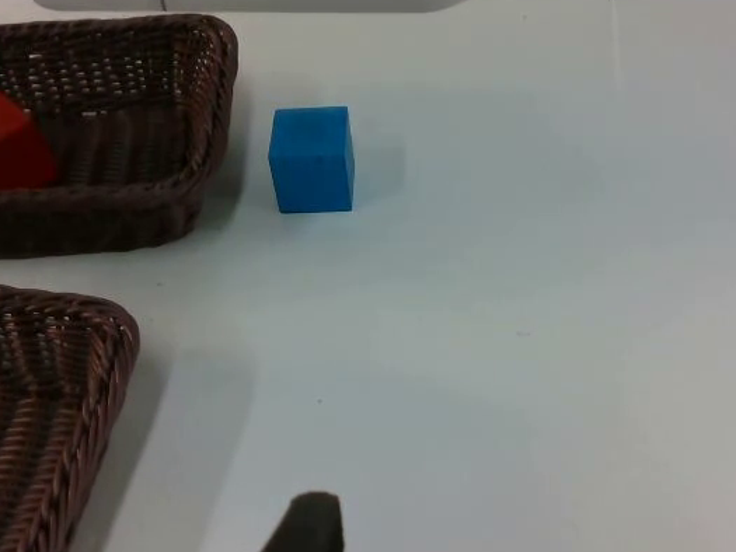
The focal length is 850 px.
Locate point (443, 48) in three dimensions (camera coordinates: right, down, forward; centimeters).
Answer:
(6.1, -18.3, 69.7)

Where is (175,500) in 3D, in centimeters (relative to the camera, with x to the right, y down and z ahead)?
(-9.8, 11.5, 43.4)

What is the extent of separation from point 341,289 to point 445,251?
0.234 ft

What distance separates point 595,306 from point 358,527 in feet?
0.637

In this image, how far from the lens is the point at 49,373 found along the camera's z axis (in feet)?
1.517

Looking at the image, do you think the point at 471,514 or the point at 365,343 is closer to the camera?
the point at 471,514

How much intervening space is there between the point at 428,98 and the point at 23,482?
0.392m

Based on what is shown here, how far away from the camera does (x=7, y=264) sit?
559mm

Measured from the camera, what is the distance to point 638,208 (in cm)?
55.5

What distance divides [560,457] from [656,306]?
0.121m

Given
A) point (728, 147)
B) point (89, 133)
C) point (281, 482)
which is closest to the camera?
point (281, 482)

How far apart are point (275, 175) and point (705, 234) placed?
10.73 inches

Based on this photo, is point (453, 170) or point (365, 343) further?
point (453, 170)

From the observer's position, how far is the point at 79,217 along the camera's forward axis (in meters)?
0.521

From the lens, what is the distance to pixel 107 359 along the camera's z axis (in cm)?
41.6

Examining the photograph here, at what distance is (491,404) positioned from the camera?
0.460 metres

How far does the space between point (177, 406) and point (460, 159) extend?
0.264m

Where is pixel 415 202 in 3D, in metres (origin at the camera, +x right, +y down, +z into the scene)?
(0.032, -0.049, 0.575)

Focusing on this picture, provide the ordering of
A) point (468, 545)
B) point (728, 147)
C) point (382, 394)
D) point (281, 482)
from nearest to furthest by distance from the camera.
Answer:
point (468, 545) → point (281, 482) → point (382, 394) → point (728, 147)

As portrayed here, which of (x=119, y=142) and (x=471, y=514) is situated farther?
(x=119, y=142)

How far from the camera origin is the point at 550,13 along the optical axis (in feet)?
2.365

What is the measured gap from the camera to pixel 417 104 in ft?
2.128

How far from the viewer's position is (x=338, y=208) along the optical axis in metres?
0.572
